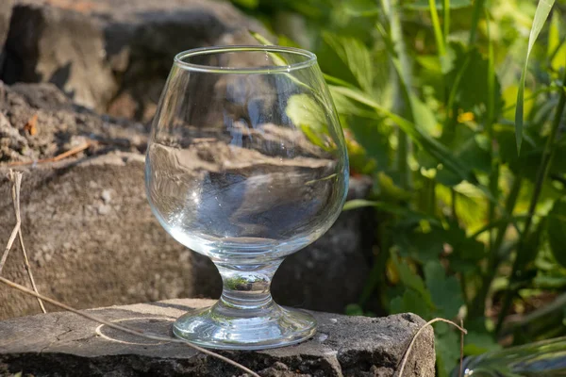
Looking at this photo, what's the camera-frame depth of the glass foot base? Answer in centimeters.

47.8 cm

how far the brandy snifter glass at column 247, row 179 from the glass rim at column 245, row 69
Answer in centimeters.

4.8 cm

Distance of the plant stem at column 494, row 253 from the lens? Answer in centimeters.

69.2 cm

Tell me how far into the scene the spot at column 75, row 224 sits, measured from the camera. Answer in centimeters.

58.3 cm

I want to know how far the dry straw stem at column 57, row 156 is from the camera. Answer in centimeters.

59.2 cm

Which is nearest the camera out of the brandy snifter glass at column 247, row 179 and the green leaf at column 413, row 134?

the brandy snifter glass

